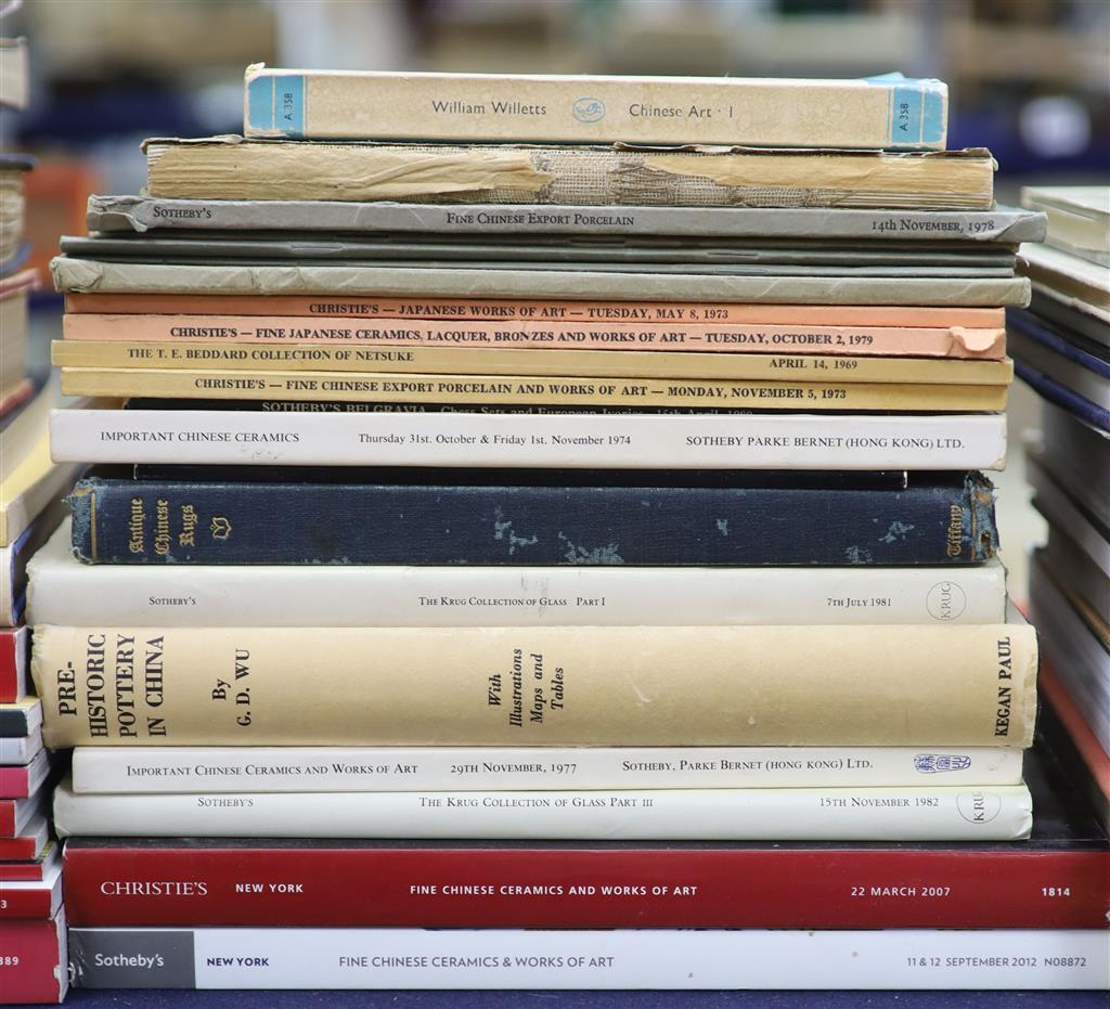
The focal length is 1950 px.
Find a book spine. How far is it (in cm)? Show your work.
Position in the image: (537, 687)
Endpoints: (39, 687), (1033, 687)
Size in pixels = 1033 - 39 = 994 px
Physical size: about 25.7 cm
Depth = focal length * physical size / size in pixels = 1950 * 25.7 / 994 = 50.4 cm
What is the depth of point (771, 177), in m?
0.500
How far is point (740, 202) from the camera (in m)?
0.502
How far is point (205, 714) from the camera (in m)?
0.503
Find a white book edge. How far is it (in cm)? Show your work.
Position in the image: (506, 595)
Endpoints: (34, 595), (999, 595)
Size in pixels = 999 - 34 = 965 px
Physical size: about 25.2 cm
Depth = focal length * physical size / size in pixels = 1950 * 25.2 / 965 = 50.9 cm
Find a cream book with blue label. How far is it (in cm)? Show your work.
Position in the image: (598, 107)
Endpoints: (248, 102), (942, 113)
Size in pixels = sqrt((942 - 248)^2 + (113 - 102)^2) = 694 px
Physical size: about 17.8 cm
Depth = focal length * physical size / size in pixels = 1950 * 17.8 / 694 = 50.0 cm
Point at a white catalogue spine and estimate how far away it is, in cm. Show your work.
Position in the image: (554, 815)
Endpoints: (54, 815), (1027, 815)
Size in pixels = 1027 - 54 = 973 px
Physical size: about 25.3 cm
Depth = focal length * physical size / size in pixels = 1950 * 25.3 / 973 = 50.7 cm
